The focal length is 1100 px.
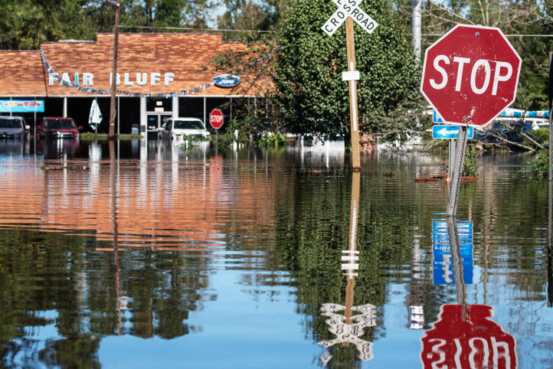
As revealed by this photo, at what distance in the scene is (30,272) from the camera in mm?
10203

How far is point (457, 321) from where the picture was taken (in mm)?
7808

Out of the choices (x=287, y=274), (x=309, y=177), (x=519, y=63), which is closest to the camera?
(x=287, y=274)

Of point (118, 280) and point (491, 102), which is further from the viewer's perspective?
point (491, 102)

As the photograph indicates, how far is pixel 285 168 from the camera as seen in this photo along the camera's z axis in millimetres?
31468

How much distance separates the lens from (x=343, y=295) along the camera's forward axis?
8951 millimetres

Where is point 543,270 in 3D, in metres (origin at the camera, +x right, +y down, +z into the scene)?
(2.55, 0.82, 10.51)

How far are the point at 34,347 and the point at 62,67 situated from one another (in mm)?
74181

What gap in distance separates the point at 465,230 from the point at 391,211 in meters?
2.71

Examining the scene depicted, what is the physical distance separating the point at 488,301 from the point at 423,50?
139 ft

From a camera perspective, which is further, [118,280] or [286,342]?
[118,280]

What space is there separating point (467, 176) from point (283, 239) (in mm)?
14280

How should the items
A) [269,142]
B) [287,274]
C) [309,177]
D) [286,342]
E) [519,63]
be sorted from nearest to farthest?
1. [286,342]
2. [287,274]
3. [519,63]
4. [309,177]
5. [269,142]

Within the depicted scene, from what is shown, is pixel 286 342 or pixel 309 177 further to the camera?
pixel 309 177

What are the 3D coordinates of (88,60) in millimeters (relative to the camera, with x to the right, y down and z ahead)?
(-13506, -8940, 78988)

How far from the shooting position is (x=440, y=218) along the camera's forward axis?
1570 cm

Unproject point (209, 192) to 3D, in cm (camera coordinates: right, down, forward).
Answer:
(-127, 15, 2085)

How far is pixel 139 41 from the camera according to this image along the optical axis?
79.4m

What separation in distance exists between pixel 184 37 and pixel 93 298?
7121 centimetres

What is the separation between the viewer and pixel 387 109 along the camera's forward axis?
162 ft

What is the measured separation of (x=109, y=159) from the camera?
120 feet

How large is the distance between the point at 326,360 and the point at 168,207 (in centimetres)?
1091

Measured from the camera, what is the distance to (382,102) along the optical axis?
4789 cm
